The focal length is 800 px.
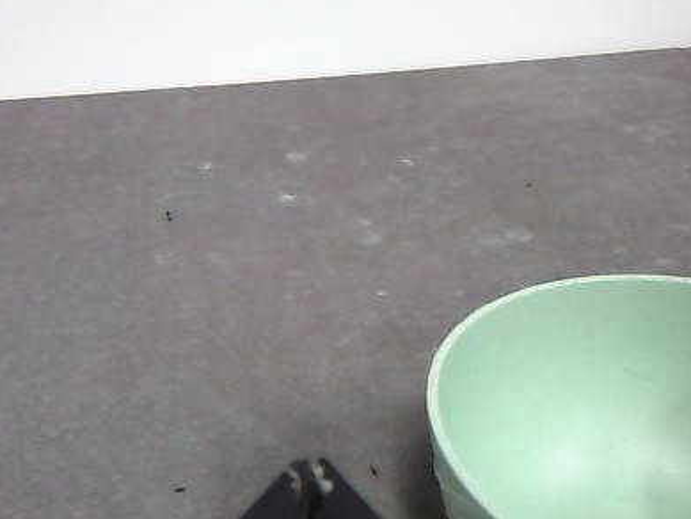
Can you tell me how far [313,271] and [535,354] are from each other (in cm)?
19.0

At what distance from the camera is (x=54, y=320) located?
402 mm

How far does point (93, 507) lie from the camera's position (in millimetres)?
287

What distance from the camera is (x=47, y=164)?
0.594 metres

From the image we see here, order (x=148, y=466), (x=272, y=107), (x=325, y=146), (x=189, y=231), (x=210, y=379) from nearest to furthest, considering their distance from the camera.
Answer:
(x=148, y=466) < (x=210, y=379) < (x=189, y=231) < (x=325, y=146) < (x=272, y=107)

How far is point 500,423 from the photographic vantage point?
0.269 m

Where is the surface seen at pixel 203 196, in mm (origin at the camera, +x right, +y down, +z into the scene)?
(-95, -42, 540)

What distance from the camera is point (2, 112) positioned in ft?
2.318

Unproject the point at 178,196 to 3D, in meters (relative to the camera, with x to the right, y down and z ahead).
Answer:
(-0.112, -0.042, 0.540)

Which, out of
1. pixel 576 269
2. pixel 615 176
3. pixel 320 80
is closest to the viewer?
pixel 576 269

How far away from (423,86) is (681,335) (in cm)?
50.6

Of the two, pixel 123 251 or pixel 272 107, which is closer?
pixel 123 251

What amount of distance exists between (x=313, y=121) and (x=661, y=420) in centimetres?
44.1

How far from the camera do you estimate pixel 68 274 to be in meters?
0.444

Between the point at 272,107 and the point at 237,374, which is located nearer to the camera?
the point at 237,374

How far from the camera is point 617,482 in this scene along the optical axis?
0.283 metres

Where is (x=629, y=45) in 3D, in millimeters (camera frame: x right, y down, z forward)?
(284, -213, 847)

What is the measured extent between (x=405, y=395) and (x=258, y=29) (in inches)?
20.08

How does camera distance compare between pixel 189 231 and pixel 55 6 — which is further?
pixel 55 6

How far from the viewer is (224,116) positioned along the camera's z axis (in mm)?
690

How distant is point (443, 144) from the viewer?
2.030 ft

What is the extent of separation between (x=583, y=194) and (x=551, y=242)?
3.04 inches

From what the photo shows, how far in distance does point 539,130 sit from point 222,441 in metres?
0.413
